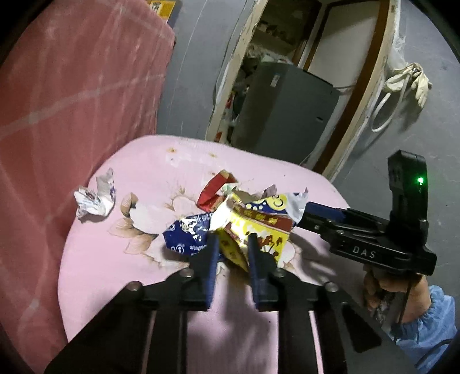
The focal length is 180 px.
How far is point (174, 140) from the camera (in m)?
0.283
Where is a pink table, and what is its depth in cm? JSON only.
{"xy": [120, 282], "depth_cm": 9.7}
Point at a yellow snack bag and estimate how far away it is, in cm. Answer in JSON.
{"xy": [253, 227], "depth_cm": 13.6}
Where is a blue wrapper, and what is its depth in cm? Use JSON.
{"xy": [183, 233], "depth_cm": 12.3}
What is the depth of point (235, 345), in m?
0.089
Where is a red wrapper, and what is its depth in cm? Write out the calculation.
Position in the image: (212, 192)
Endpoints: (201, 209), (229, 172)
Apparent size = sqrt((229 - 201)**2 + (209 - 172)**2) = 46 px
Real size ~ 4.9 cm
Distance = focal length * real size / apparent size = 180 * 4.9 / 46 = 19.2 cm
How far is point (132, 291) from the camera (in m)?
0.061
